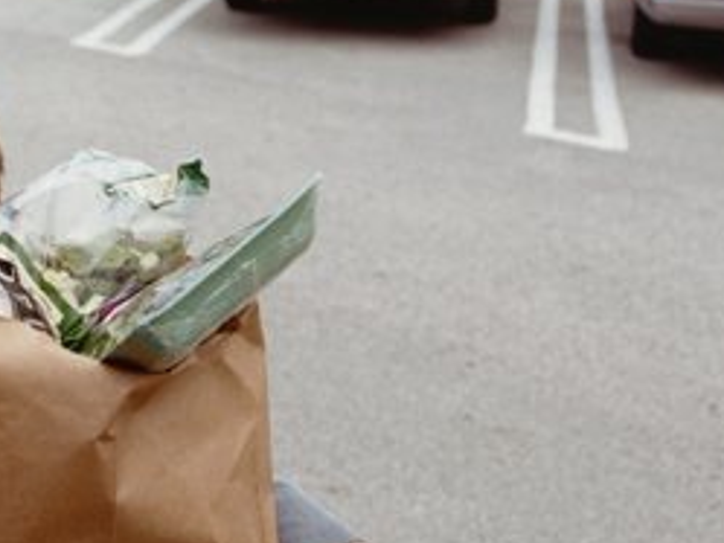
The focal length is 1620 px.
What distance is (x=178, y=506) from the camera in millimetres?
1234

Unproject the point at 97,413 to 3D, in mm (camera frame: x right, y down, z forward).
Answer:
(-194, 105, 1173)

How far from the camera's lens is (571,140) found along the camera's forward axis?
830 centimetres

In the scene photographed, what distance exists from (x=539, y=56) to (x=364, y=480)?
6.58 m

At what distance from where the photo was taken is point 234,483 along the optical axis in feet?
4.27

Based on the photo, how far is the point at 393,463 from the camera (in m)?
4.41

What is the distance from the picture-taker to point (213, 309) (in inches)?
46.8

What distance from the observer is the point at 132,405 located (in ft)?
3.92

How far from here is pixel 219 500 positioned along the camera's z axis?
1276 millimetres

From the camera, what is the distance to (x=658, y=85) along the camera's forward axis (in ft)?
32.3

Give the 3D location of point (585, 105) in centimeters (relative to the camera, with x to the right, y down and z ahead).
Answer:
(124, -93, 917)

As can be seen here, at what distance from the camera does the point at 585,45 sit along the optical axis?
10998 millimetres

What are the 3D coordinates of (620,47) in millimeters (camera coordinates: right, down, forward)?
(1716, -1496, 10996)
